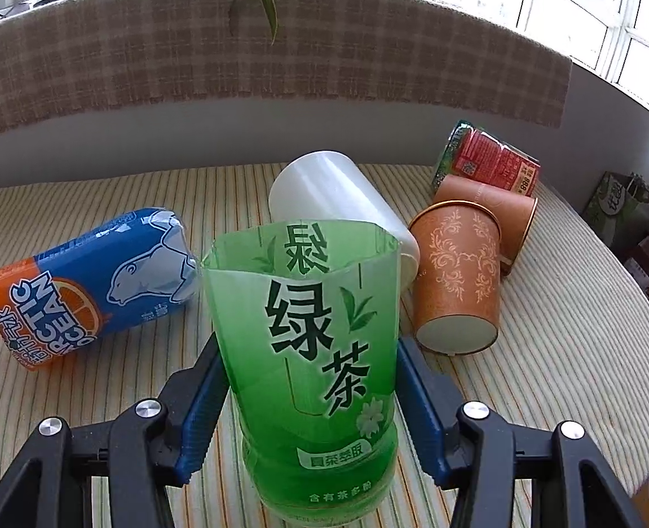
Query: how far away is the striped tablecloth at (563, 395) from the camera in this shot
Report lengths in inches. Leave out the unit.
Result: 8.0
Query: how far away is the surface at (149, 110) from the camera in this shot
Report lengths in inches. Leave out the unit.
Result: 12.3
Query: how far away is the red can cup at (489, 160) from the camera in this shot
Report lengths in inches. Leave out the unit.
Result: 11.5
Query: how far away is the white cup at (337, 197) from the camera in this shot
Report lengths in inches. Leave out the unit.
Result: 8.1
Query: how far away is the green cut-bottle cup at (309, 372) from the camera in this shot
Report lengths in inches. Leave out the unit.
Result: 3.5
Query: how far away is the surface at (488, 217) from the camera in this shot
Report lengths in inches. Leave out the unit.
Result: 8.8
